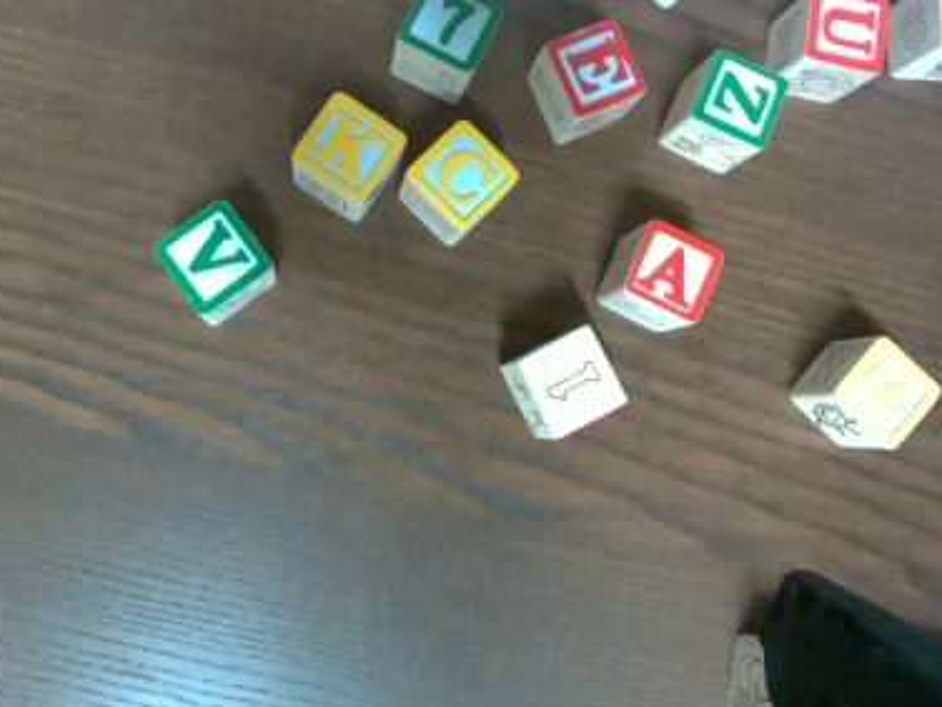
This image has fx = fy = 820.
After turning the printed photo 360 degrees, which side of the yellow cube at (x=459, y=179) is the wooden cube at (x=868, y=394) on, right or left? Right
To nest the yellow cube at (x=459, y=179) onto the wooden cube at (x=868, y=394), which horizontal direction must the yellow cube at (x=459, y=179) move as the camera sees it: left or right? Right
